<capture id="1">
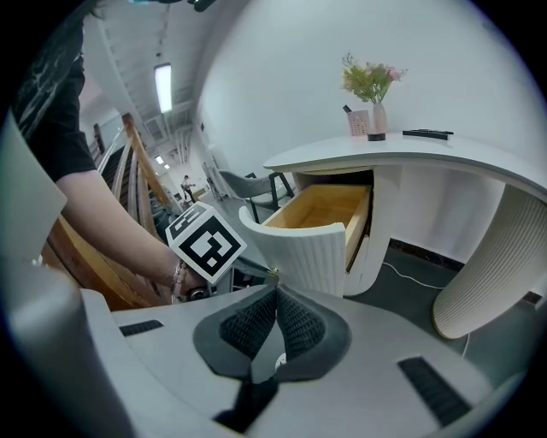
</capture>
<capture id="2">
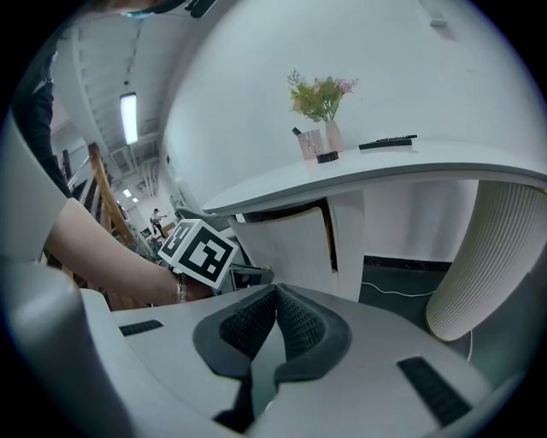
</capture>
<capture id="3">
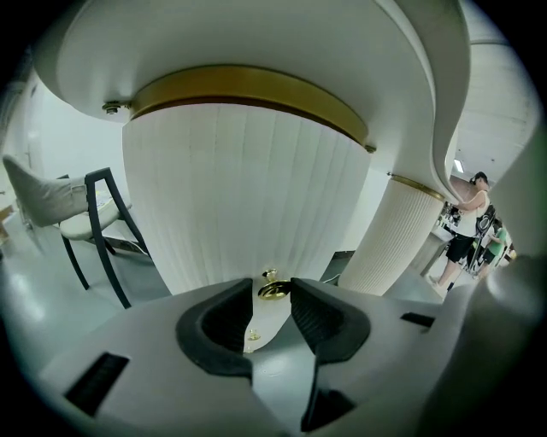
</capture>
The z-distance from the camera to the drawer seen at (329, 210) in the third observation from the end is 0.5 m.
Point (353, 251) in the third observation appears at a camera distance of 1.0 m.
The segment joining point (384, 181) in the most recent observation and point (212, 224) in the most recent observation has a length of 1.1 m.
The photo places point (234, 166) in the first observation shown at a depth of 2.2 m.
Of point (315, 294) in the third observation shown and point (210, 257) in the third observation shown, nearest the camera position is point (315, 294) in the third observation shown.
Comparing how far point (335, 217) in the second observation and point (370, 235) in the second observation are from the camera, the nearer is point (335, 217) in the second observation.
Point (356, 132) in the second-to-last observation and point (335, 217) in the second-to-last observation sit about 0.5 m from each other.
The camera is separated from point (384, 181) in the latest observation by 0.7 m.
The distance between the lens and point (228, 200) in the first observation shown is 3.4 m.
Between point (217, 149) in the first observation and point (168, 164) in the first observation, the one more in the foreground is point (217, 149) in the first observation.
